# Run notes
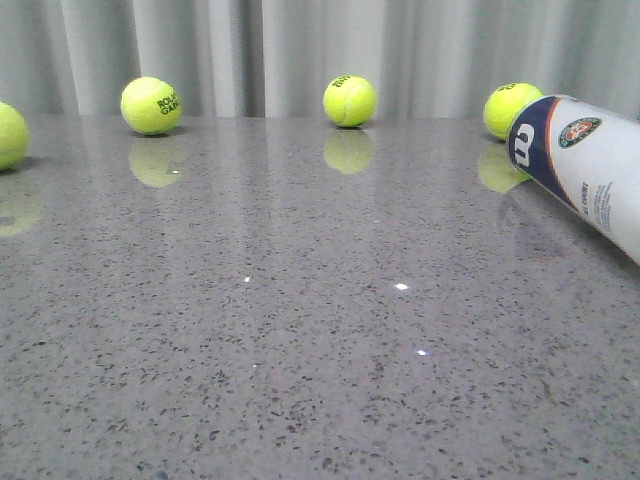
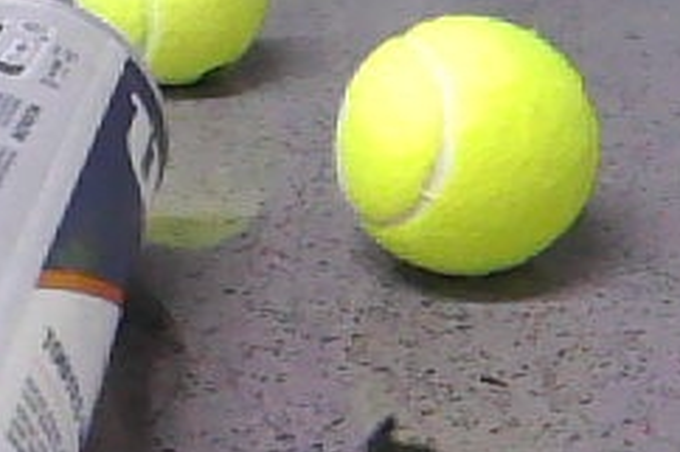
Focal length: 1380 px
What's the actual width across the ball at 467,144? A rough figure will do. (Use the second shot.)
~7 cm
